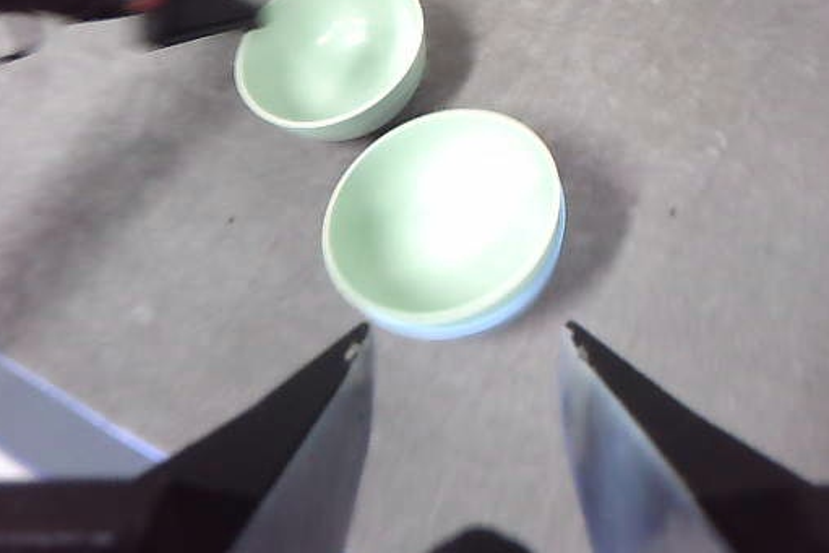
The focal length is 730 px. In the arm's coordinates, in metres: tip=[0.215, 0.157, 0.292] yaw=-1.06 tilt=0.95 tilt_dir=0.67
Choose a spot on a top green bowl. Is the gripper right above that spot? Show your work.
Top green bowl: at (331, 64)
Going straight down, the gripper lands at: (583, 544)
Offset right in the image ~ -0.158 m
Offset up in the image ~ 0.327 m
Image right, in the arm's axes = (cos(yaw), sin(yaw)) = (cos(-1.06), sin(-1.06)) = (0.489, -0.872)
Image up, in the arm's axes = (-sin(yaw), cos(yaw)) = (0.872, 0.489)
Move = offset right * image right + offset up * image up = -0.158 * (0.489, -0.872) + 0.327 * (0.872, 0.489) = (0.208, 0.298) m
New position = tip + move = (0.215, 0.157) + (0.208, 0.298) = (0.423, 0.455) m
Length of the move = sqrt(0.208**2 + 0.298**2) = 0.363 m
Lined up (within 0.02 m)? 0.363 >= 0.02, so no
